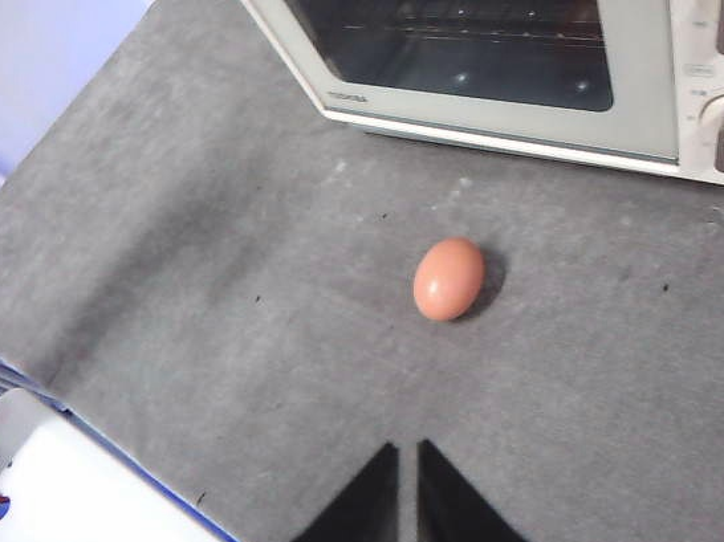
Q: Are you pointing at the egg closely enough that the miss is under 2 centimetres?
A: no
